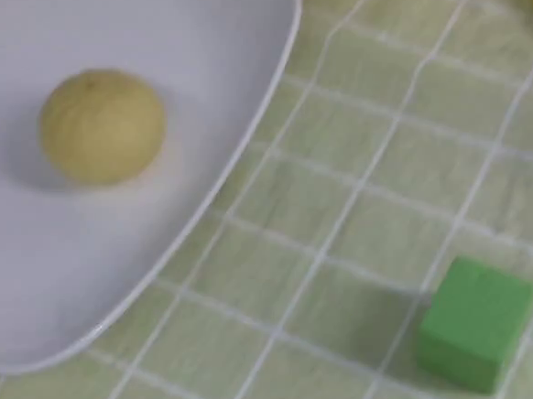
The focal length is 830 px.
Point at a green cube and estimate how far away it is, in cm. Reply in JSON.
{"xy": [480, 308], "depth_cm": 31.7}
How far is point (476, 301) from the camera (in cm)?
31.8
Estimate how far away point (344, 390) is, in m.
0.345
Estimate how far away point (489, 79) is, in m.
0.408
